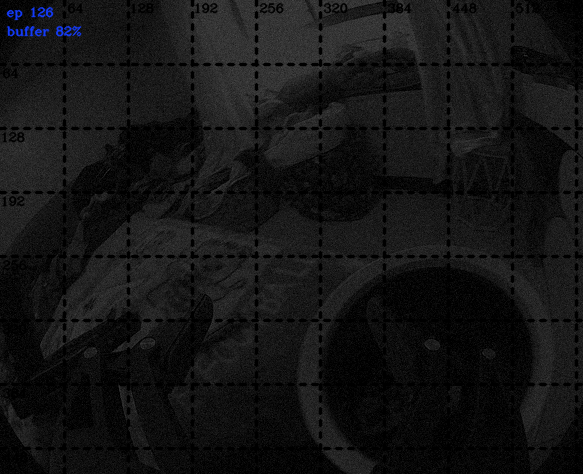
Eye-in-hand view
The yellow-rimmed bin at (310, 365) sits seven inches from the camera.
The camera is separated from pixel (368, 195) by forty-eight inches.
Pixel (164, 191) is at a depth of sixty inches.
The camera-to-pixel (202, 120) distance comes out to sixty-four inches.
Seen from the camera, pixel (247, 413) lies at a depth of seven inches.
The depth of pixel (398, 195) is fifty-one inches.
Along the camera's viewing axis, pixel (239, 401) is eight inches out.
